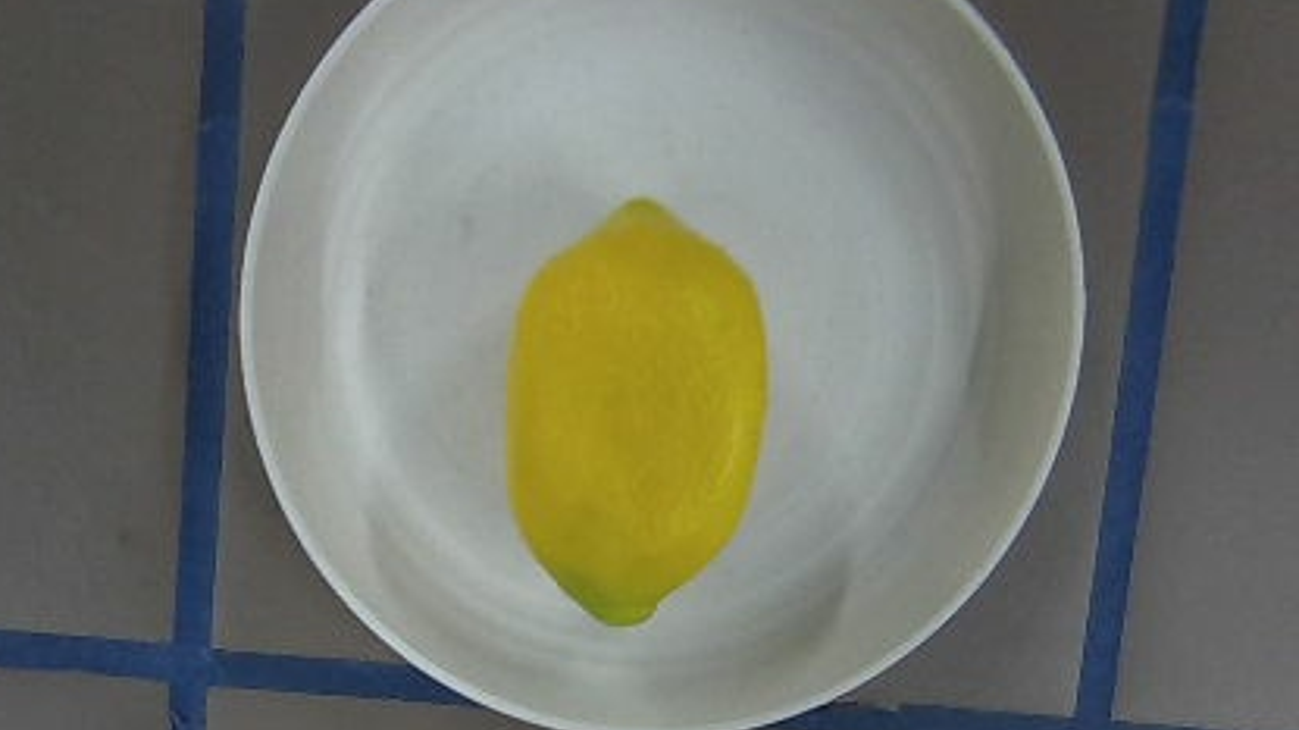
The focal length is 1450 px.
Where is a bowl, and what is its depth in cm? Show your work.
Position in the image: (718, 45)
Edges: (242, 307), (1081, 307)
Apparent span = 1081 - 242 = 839 px
True span ≈ 19.4 cm
Depth = focal length * true span / apparent span = 1450 * 19.4 / 839 = 33.5 cm
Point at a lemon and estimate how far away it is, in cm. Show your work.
Position in the image: (640, 365)
Edges: (636, 198), (636, 621)
Apparent span = 621 - 198 = 423 px
True span ≈ 9.4 cm
Depth = focal length * true span / apparent span = 1450 * 9.4 / 423 = 32.2 cm
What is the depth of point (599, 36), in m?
0.346
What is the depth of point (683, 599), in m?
0.366
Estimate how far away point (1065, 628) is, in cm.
37.5
